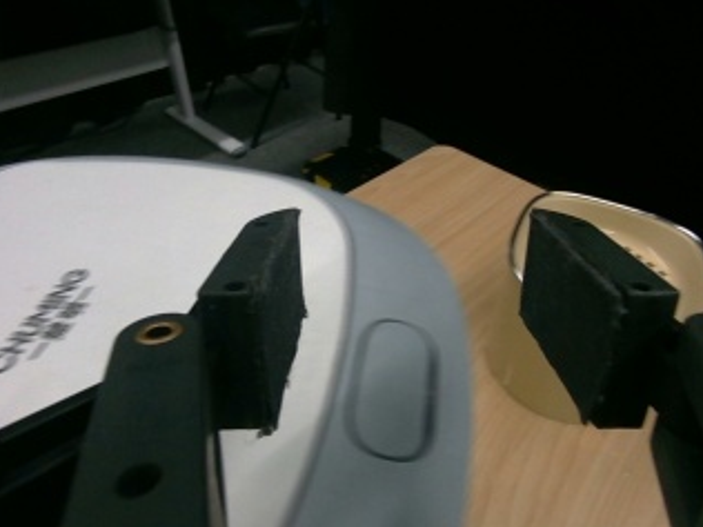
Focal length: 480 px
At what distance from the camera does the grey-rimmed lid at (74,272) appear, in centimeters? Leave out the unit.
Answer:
15.0
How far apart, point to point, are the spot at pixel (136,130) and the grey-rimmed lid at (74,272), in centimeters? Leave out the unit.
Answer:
214.1
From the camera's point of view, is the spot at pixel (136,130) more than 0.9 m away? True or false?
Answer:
true
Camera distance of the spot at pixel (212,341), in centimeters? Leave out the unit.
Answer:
7.8
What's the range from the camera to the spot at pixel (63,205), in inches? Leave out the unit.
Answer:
6.9
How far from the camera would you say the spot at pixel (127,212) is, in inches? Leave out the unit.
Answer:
6.8
